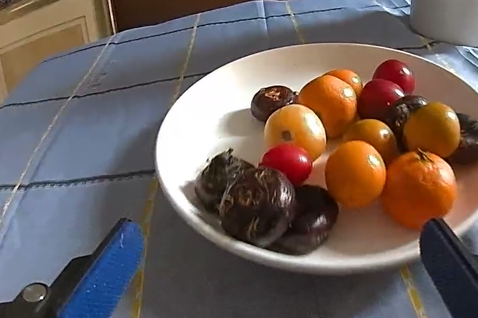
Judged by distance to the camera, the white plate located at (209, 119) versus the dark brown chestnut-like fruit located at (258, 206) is farther.
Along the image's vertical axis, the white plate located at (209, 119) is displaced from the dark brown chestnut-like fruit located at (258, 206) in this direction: up.
